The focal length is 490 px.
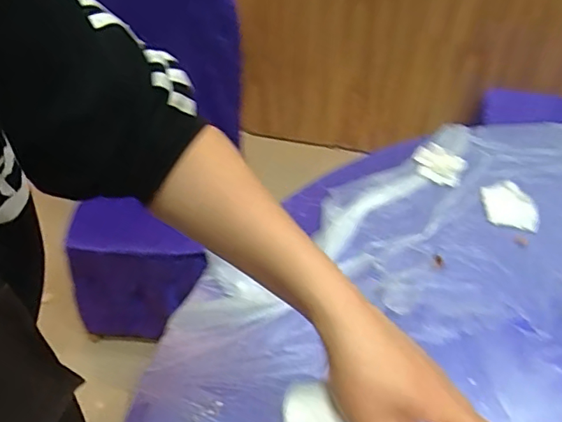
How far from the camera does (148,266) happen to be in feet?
4.002

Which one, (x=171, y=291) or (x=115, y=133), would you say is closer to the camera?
(x=115, y=133)

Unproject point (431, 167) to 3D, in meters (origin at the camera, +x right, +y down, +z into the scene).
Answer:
(0.259, -0.074, 0.841)

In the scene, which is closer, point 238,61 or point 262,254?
point 262,254

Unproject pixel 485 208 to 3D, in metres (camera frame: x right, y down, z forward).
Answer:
(0.320, -0.004, 0.765)

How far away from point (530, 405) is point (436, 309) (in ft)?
0.495

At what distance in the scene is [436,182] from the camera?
2.702 ft

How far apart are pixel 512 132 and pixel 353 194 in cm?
34.2

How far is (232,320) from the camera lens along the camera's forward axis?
25.04 inches

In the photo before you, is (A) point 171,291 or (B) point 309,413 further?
(A) point 171,291

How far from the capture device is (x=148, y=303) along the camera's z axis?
53.32 inches

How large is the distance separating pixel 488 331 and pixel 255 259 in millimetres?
400

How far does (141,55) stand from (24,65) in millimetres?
78

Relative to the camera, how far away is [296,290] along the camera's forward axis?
33.4cm

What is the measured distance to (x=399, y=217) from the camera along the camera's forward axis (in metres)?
0.773

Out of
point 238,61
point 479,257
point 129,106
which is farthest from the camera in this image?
point 238,61

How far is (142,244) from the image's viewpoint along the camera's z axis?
46.66 inches

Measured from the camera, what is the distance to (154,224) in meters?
1.161

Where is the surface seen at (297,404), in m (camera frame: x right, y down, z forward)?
(0.012, 0.137, 0.347)

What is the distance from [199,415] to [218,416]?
0.068 feet

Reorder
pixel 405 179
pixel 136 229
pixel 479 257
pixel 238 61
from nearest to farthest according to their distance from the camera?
pixel 479 257 → pixel 405 179 → pixel 136 229 → pixel 238 61

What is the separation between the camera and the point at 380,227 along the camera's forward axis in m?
0.761

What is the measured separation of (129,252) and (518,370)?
911mm
